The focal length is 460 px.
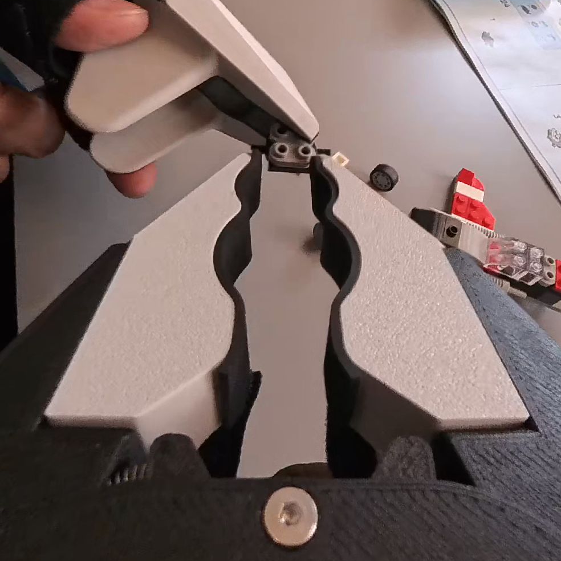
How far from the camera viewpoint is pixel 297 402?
0.20 meters

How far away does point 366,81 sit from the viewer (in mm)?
276

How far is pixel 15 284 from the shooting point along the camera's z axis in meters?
0.20

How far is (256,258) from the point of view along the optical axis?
0.709 ft

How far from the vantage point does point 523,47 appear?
0.32m

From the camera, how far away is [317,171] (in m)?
0.12

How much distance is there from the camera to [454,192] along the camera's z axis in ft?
0.84

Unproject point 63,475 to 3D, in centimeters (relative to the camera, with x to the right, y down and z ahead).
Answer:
(-2.7, 2.3, 6.3)

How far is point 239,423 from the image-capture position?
0.19 meters

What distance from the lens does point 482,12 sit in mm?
324

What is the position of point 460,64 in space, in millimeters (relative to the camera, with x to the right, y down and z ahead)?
(129, -156, 302)

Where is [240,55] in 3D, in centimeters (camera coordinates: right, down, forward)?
(-1.2, -7.3, 13.6)
